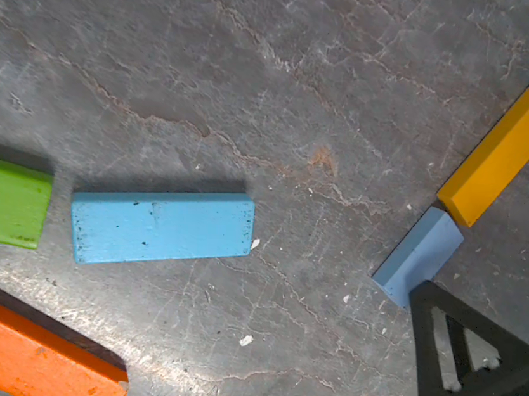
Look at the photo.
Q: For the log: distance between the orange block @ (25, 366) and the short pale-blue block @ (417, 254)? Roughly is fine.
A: 23 cm
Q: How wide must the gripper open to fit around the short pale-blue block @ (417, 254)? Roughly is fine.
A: 3 cm
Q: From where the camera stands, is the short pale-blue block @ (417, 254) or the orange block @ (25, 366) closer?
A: The orange block
